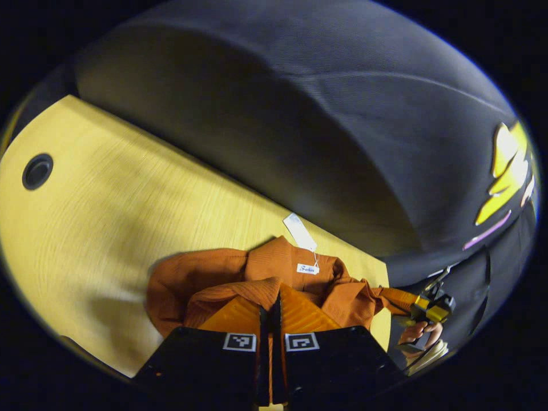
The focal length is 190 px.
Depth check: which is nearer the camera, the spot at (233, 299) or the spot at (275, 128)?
The spot at (233, 299)
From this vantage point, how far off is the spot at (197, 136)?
Approximately 18.5cm
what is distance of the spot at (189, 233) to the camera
Approximately 18.8cm
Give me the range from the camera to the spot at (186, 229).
Approximately 18.7cm
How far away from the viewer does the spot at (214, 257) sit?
Approximately 18.6cm
